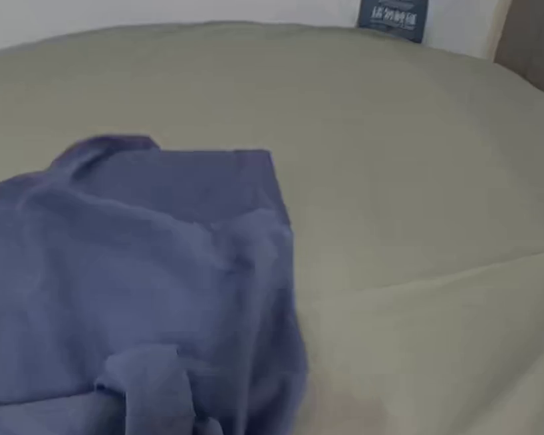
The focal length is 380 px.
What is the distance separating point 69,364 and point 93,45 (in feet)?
2.22

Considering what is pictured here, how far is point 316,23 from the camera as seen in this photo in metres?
0.87

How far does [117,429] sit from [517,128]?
1.909ft

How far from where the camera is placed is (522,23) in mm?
701

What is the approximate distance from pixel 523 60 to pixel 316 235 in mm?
799

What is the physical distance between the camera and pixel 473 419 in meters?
0.18

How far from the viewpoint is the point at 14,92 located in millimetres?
474

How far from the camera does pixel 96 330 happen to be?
0.21 metres

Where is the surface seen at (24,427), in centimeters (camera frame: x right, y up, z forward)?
(-14.1, -11.4, 15.9)

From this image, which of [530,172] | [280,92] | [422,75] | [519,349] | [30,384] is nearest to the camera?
[30,384]

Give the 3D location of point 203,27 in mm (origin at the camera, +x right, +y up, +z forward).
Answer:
(-135, 412, 747)

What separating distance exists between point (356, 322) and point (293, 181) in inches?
5.48

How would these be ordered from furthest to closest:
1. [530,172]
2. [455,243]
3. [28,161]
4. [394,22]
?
[394,22] > [530,172] > [28,161] > [455,243]

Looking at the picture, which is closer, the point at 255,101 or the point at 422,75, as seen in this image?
the point at 255,101

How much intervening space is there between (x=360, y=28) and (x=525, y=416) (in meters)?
0.92

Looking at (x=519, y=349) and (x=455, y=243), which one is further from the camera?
(x=455, y=243)

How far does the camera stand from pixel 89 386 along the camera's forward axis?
7.35 inches

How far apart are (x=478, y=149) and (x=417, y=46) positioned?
47.9cm

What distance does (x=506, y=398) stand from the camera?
18.6cm

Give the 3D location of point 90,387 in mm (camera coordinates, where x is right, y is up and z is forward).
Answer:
(-106, -96, 186)

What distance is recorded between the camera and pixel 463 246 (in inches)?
10.94

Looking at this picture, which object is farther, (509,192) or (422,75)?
(422,75)

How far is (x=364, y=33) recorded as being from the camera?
80.3 centimetres
